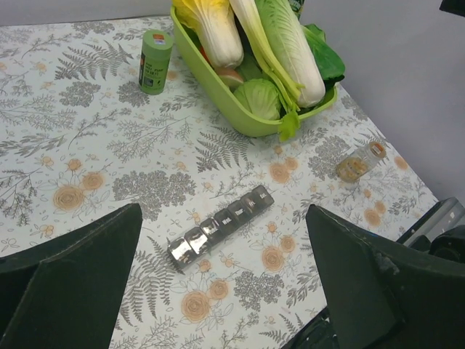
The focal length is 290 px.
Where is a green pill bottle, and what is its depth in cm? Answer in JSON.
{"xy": [157, 43], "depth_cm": 46.7}
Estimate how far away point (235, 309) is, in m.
0.410
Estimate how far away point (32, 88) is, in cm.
47.2
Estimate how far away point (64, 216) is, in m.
0.394
